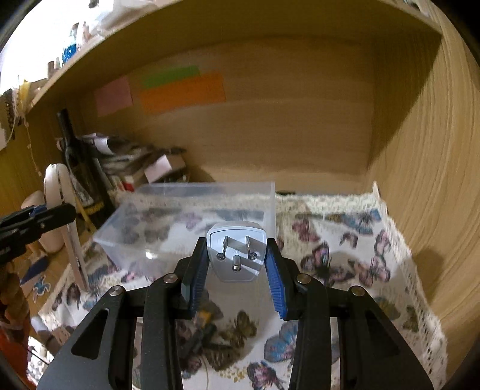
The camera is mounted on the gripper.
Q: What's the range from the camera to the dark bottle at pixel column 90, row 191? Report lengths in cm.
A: 31.0 cm or so.
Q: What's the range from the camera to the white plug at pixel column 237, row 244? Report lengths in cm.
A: 10.8 cm or so.
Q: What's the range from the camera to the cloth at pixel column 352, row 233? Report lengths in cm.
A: 27.1 cm or so.
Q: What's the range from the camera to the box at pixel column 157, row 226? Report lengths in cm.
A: 34.1 cm or so.
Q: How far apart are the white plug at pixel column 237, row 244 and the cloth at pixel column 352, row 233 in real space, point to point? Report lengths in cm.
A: Around 26.1 cm.
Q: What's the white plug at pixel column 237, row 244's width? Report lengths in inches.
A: The white plug at pixel column 237, row 244: about 1.4 in.
